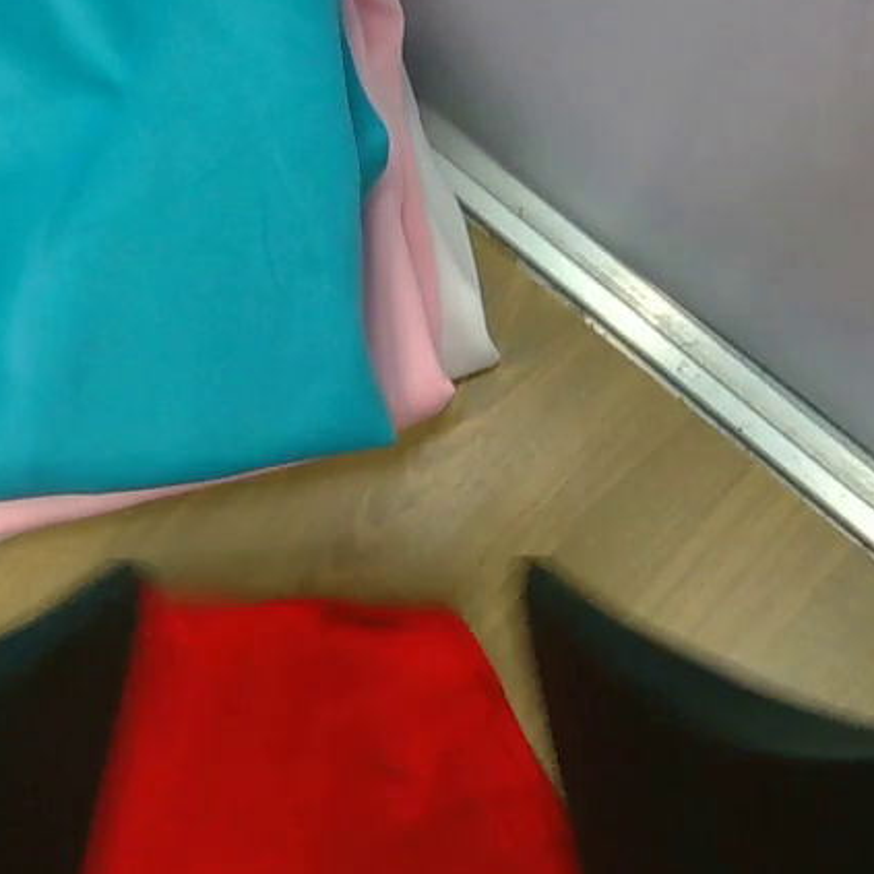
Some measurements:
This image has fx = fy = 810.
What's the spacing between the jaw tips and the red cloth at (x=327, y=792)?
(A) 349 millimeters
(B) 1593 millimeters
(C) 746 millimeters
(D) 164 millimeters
D

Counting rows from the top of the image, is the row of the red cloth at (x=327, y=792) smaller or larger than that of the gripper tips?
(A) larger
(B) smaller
A

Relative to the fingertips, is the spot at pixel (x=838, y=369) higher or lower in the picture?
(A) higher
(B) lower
A

